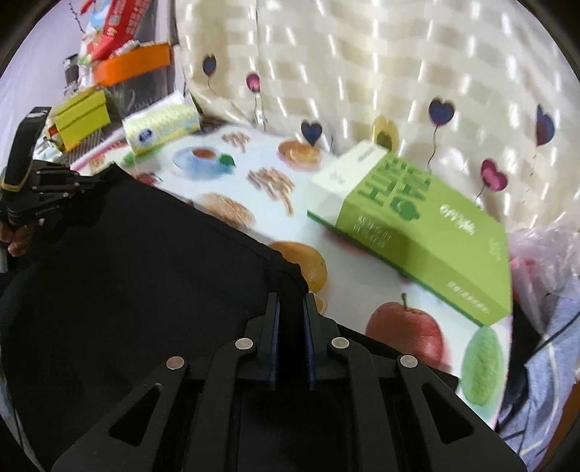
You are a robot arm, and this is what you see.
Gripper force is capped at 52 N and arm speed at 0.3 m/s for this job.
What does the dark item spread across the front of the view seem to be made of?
It seems to be made of fabric.

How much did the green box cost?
Can't tell from the photo.

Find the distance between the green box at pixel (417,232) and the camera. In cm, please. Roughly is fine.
17

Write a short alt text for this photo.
A green box and a dark cloth lie on a surface with a colourful printed pattern.

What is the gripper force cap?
52 N

